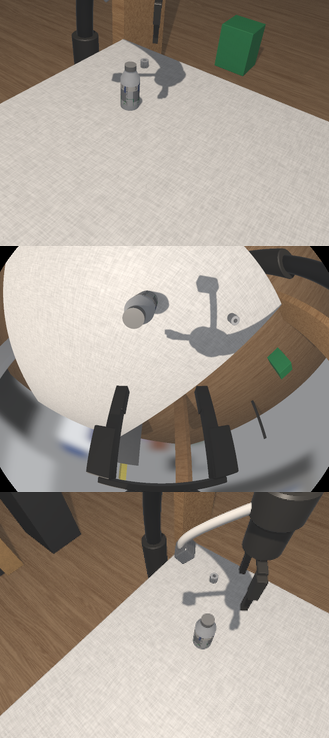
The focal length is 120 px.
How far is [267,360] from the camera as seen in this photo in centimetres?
134.4

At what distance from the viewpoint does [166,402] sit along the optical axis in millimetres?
516

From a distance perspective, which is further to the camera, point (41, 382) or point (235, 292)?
point (41, 382)

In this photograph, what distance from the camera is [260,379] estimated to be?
1.645 meters

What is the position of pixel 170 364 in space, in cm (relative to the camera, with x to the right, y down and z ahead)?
(1.9, -1.3, 36.1)

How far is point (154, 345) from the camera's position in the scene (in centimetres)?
31.4

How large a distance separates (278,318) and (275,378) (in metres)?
1.386

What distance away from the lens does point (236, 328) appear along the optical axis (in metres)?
0.267

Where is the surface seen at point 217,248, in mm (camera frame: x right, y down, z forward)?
(111, -250, 137)

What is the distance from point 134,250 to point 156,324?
0.187 meters

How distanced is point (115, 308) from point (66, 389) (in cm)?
55.0

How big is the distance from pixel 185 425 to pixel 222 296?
4.976 ft

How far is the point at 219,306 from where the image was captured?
233mm

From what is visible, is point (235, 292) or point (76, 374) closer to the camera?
point (235, 292)

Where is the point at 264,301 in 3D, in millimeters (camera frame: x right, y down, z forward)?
(269, -181, 200)

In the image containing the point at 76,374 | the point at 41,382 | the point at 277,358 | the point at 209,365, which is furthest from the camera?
the point at 277,358

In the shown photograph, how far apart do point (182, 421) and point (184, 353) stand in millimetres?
1404

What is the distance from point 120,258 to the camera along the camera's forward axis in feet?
0.518

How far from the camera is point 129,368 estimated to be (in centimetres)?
37.3

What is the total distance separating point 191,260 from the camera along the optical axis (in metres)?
0.166

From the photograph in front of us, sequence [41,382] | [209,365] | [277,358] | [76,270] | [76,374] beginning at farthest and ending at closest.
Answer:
[277,358]
[41,382]
[76,374]
[209,365]
[76,270]

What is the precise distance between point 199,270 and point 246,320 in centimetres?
17.8
